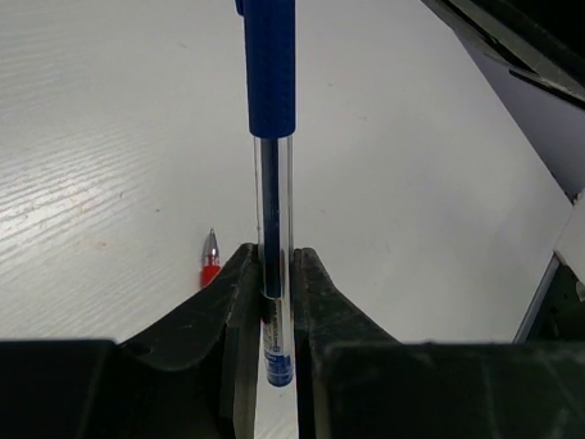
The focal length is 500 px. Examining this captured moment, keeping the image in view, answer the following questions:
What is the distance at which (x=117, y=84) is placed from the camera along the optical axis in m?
0.306

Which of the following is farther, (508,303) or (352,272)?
(508,303)

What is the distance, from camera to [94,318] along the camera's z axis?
0.246 metres

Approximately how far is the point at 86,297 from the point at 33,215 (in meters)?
0.048

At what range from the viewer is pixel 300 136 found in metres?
0.388

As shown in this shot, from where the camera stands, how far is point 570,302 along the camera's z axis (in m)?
0.517

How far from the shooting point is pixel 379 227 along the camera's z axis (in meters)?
0.401

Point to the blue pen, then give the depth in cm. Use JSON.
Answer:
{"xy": [268, 66], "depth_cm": 9.9}

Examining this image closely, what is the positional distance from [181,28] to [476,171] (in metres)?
0.341

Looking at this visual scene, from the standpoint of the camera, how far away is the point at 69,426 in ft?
0.107

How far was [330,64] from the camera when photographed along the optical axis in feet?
1.477

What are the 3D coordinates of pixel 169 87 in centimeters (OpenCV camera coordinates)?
(-8.1, -8.7, 33.0)

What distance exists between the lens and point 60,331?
235 mm

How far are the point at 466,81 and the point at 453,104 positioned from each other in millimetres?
70

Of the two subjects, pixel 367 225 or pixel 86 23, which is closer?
pixel 86 23

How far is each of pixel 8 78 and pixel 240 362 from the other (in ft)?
0.838

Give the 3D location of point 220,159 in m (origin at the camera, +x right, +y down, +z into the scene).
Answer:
(-0.048, -0.040, 0.332)

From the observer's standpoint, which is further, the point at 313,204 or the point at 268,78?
the point at 313,204
